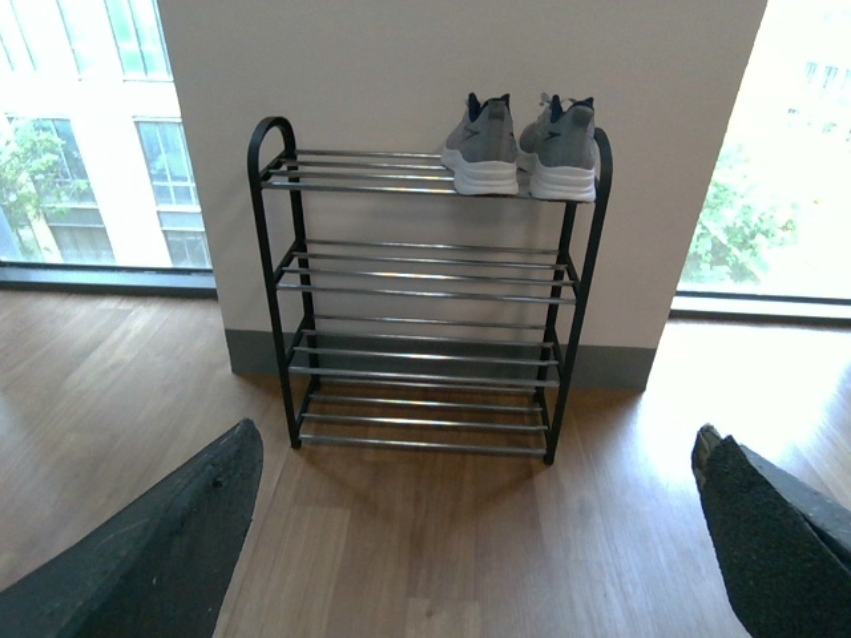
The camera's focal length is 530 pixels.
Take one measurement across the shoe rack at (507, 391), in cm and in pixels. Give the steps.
Physical size ≈ 50.0 cm
Edges: (264, 285), (587, 296)
Size in the image = √((587 - 264)² + (296 - 285)²) = 323 px
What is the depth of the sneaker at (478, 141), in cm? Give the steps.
Physical size ≈ 12.0 cm
Edges: (477, 100), (480, 193)
Size in the image = √((480 - 477)² + (193 - 100)²) = 93 px
Distance = focal length × physical size / size in the image = 530 × 12.0 / 93 = 68.4 cm
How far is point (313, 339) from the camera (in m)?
1.091
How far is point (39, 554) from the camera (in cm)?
77.1
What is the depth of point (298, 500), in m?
0.864
